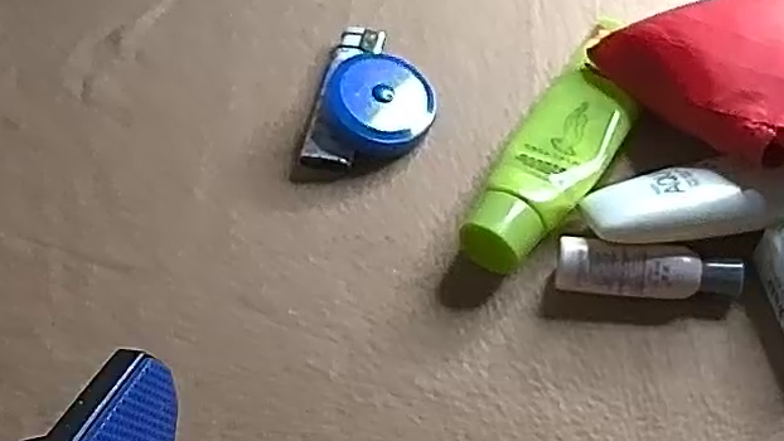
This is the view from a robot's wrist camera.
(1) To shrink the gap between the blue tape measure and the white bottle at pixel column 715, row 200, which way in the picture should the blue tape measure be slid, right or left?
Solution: right
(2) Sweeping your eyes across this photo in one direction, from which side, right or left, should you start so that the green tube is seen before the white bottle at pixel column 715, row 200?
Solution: left
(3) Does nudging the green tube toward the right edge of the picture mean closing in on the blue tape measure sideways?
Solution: no
